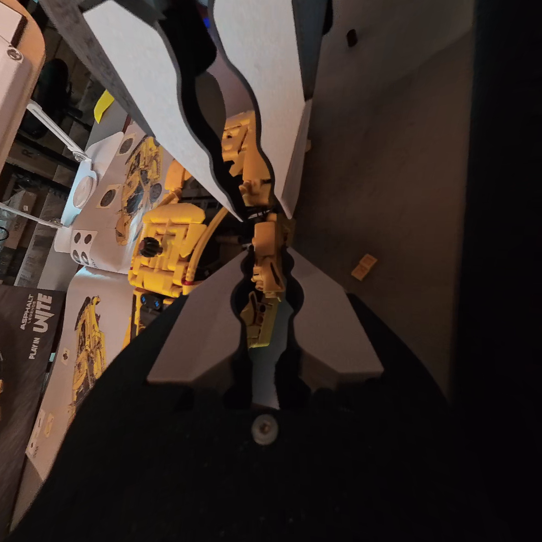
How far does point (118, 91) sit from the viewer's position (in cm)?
9.2

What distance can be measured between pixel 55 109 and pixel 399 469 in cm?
268.1

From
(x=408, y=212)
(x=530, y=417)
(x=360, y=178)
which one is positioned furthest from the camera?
(x=360, y=178)

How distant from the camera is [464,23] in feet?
0.497

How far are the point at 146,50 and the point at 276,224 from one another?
3.76 inches

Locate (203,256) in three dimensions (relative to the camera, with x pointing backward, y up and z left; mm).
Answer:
(-154, 10, 46)

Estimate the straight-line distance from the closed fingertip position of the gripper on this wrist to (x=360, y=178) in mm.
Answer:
84

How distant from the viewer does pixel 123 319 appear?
0.822 ft

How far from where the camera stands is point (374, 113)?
0.171 metres

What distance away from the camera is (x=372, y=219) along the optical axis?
15.4 centimetres

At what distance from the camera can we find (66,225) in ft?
1.384

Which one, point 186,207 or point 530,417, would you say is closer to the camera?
point 530,417

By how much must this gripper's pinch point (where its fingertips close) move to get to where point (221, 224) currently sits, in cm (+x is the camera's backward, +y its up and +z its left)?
(-1.4, 2.0, 3.6)

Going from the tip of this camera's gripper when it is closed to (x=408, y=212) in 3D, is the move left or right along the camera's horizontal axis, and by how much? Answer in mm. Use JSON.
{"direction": "right", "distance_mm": 87}

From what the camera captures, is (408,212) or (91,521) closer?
(91,521)

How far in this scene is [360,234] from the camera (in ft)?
0.511

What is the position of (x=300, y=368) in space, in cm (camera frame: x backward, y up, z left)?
(-7.2, -3.1, -0.9)

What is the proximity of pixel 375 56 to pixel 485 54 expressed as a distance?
0.256 ft

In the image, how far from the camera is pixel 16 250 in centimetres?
275.4

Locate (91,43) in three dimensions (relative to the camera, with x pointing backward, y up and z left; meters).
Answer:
(-0.081, 0.081, 0.064)

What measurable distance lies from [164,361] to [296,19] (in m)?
0.111

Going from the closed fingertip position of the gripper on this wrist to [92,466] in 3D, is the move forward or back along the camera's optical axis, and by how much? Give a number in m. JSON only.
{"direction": "back", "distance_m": 0.106}

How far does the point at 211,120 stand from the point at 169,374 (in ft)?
0.407

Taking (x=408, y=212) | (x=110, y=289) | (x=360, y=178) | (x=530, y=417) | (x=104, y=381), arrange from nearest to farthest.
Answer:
1. (x=104, y=381)
2. (x=530, y=417)
3. (x=408, y=212)
4. (x=360, y=178)
5. (x=110, y=289)

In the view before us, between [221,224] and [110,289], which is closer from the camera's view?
[221,224]

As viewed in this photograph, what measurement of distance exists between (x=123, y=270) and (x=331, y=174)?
0.834 feet

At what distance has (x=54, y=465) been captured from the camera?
0.048 m
